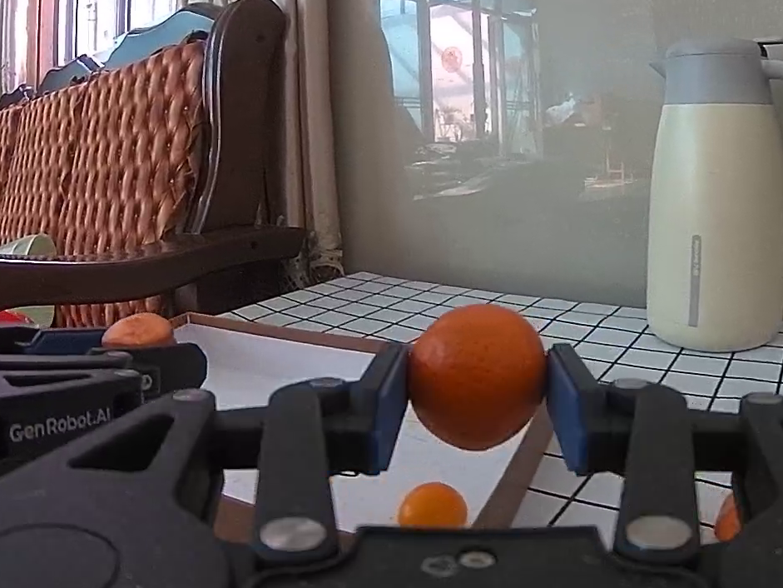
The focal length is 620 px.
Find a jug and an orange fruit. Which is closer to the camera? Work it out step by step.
Jug: pixel (717, 255), depth ≈ 49.6 cm
Orange fruit: pixel (477, 367), depth ≈ 12.6 cm
Compare the depths: 12.6 < 49.6
Closer: orange fruit
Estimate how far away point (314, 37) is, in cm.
85.6
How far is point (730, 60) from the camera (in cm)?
48.7
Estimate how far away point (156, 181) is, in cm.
80.9
